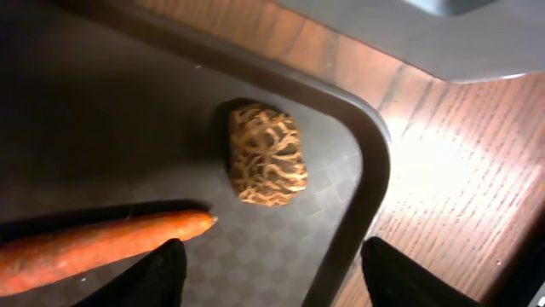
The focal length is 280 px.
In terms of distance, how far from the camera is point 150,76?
5.83 inches

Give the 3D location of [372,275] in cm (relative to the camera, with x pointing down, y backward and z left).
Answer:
(3.8, -8.7, -3.1)

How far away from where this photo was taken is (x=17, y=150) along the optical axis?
0.151 metres

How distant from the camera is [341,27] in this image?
0.145 m

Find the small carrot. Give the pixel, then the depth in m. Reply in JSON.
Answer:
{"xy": [94, 247], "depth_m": 0.144}

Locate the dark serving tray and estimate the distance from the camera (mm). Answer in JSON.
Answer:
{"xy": [368, 162], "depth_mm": 167}

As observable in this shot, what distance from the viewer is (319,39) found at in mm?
153

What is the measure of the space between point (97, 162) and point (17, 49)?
67 mm

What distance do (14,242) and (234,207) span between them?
4.65 inches

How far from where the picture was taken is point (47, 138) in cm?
15.1

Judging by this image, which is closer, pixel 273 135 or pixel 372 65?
pixel 273 135

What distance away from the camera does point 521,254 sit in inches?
7.77

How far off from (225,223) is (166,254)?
0.308ft

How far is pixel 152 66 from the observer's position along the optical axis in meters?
0.147

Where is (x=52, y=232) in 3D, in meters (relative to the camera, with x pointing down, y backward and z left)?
(0.043, -0.150, 0.122)

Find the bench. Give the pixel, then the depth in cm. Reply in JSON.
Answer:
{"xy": [465, 170], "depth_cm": 17.9}

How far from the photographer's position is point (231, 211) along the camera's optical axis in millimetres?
170

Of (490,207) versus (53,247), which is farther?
(490,207)

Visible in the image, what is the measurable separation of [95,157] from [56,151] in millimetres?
21

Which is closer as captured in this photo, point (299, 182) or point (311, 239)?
point (299, 182)
